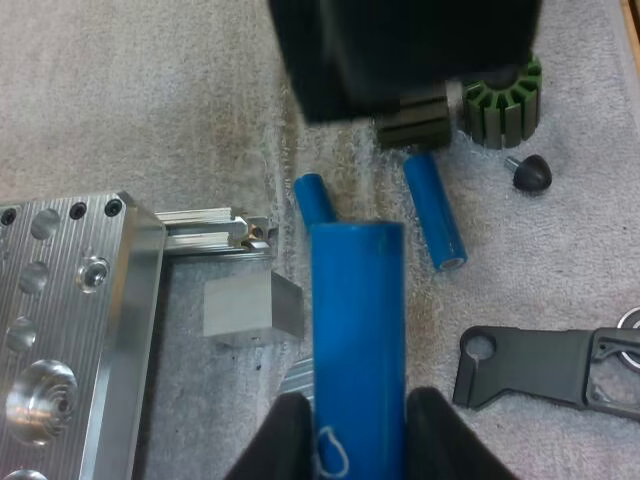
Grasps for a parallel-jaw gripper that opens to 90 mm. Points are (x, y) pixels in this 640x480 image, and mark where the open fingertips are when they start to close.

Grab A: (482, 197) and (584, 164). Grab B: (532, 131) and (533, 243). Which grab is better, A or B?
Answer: A

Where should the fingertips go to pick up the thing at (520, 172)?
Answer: [[493, 180], [574, 182]]

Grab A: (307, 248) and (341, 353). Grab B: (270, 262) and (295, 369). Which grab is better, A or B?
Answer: B

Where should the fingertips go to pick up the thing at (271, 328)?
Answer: [[254, 261], [272, 379]]

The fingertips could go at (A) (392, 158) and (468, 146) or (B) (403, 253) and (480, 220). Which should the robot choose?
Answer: B

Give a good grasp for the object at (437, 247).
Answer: [[399, 224], [470, 201]]

